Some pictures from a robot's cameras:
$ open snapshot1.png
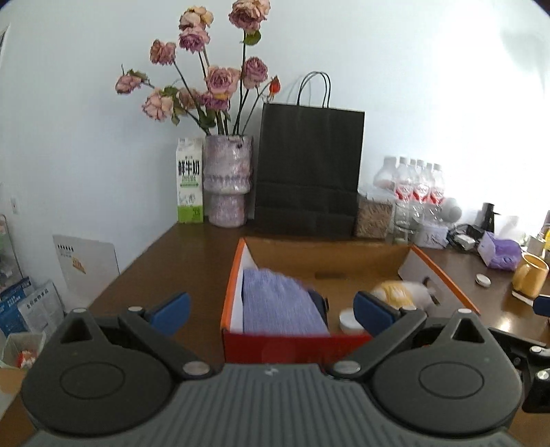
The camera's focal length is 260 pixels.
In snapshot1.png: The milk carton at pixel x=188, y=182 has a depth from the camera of 0.660 meters.
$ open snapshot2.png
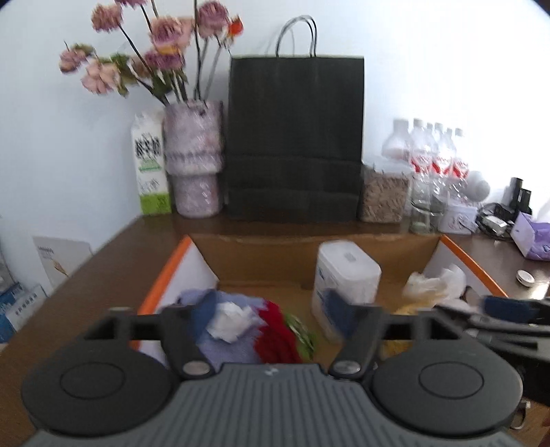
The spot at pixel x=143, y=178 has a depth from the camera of 0.518 meters.
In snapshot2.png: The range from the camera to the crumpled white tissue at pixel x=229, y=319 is 0.190 meters.
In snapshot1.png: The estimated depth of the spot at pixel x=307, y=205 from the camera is 0.640 meters.
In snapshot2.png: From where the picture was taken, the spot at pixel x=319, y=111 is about 0.424 meters away.
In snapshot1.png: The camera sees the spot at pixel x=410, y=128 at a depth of 0.641 meters.
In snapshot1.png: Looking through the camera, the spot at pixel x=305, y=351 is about 0.240 meters away.
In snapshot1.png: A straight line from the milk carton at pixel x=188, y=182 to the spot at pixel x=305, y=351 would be 0.554 meters long.
